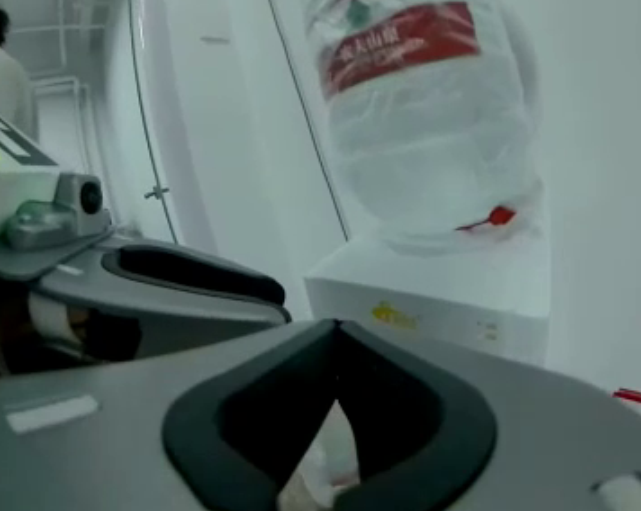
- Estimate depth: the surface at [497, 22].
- 18 centimeters
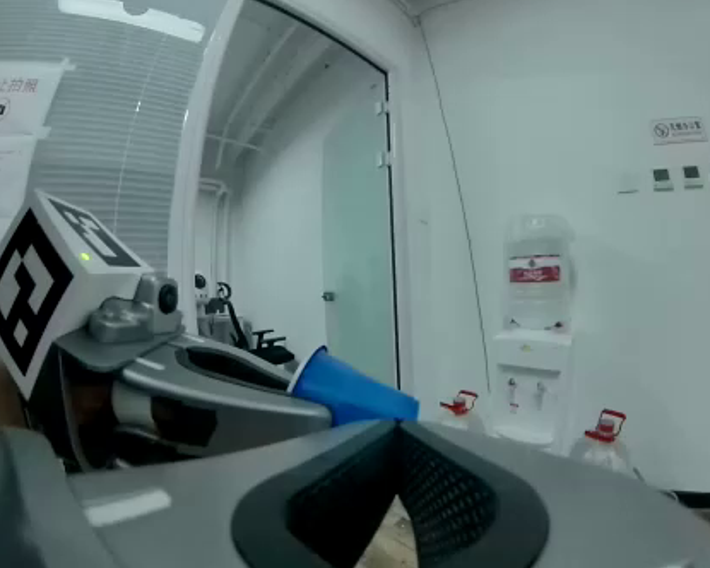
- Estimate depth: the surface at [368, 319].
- 155 centimeters
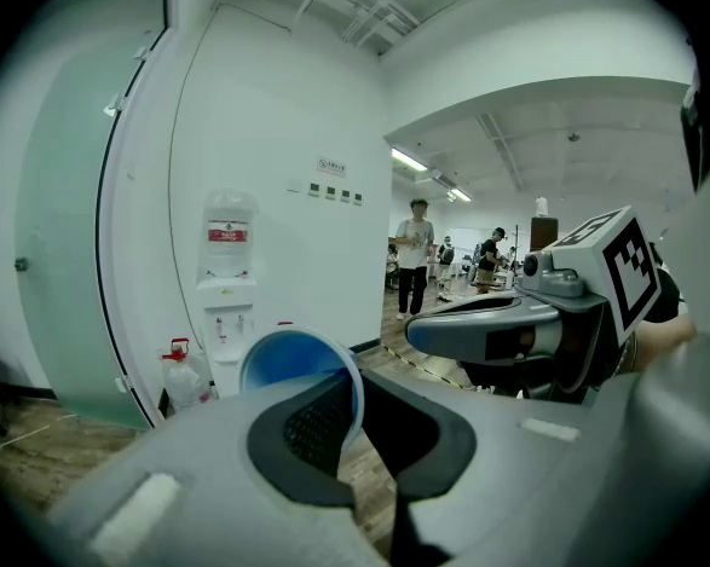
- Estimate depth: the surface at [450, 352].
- 11 centimeters
